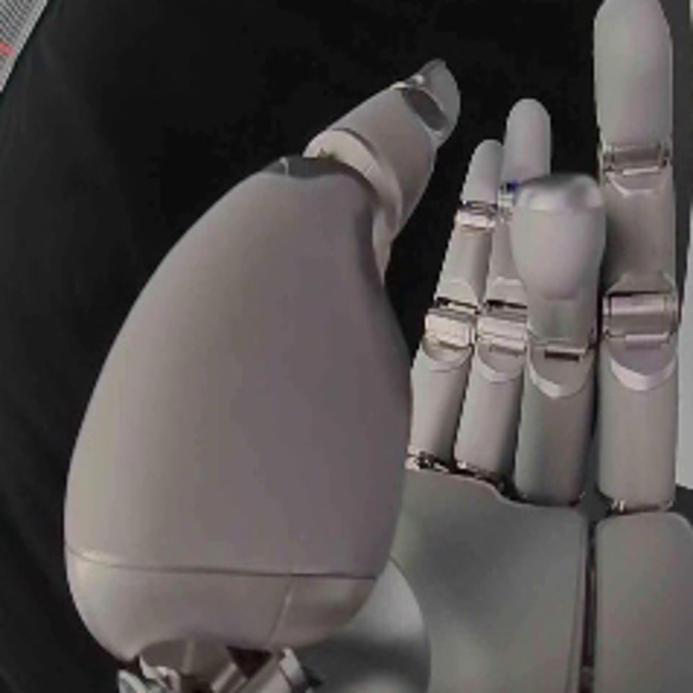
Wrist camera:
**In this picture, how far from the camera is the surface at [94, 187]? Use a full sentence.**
The surface at [94, 187] sits 0.768 m from the camera.

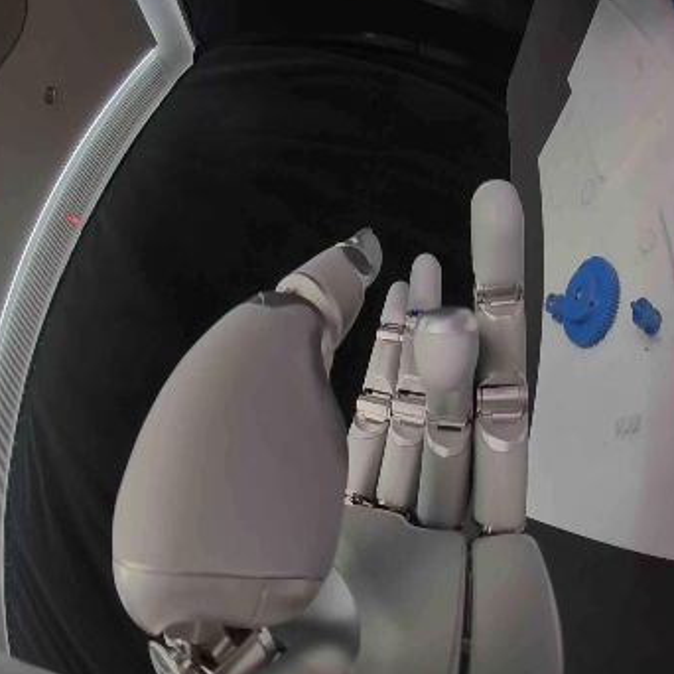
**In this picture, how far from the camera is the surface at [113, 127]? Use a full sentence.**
The surface at [113, 127] sits 1.067 m from the camera.

